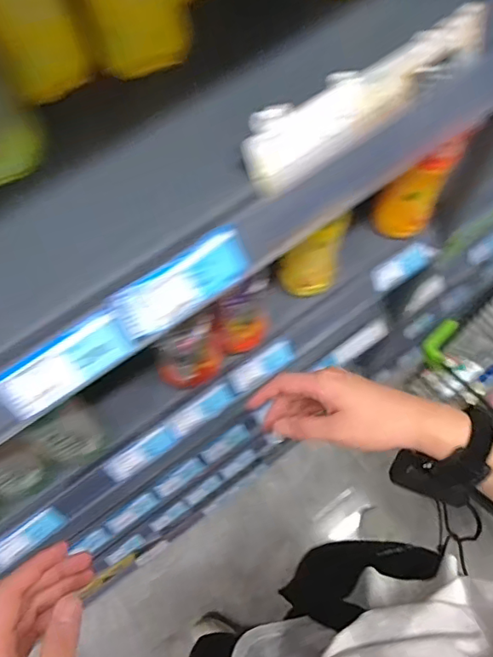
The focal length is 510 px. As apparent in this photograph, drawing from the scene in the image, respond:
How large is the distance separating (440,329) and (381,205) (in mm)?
394

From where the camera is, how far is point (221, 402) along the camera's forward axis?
0.600 meters

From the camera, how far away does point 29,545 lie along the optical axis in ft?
1.771

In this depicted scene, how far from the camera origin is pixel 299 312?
69.2 cm

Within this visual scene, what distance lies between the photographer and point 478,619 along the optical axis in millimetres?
387

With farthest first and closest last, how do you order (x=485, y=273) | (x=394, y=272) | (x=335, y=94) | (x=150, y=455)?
(x=485, y=273) > (x=394, y=272) > (x=150, y=455) > (x=335, y=94)

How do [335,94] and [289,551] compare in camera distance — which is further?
[289,551]

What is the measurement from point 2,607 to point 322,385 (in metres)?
0.283

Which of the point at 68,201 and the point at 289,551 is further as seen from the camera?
the point at 289,551

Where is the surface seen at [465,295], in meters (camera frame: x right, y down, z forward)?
(0.517, -0.072, 1.200)

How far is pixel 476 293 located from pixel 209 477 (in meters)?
0.752

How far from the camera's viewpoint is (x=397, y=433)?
0.415 meters

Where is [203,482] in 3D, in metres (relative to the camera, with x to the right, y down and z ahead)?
(-0.089, 0.325, 1.038)

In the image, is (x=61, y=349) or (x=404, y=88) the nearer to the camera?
(x=61, y=349)

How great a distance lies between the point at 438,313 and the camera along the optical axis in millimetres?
1183

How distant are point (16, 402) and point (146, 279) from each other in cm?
11.1

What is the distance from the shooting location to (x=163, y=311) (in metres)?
0.344

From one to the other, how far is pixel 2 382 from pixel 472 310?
3.718 feet

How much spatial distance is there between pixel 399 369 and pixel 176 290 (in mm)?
1268

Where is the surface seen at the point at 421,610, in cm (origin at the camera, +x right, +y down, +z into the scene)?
(14.8, 24.0, 40.2)

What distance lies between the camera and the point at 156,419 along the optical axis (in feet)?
1.854

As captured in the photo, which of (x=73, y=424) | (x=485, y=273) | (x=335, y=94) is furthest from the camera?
(x=485, y=273)

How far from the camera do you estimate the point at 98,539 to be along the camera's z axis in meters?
0.755
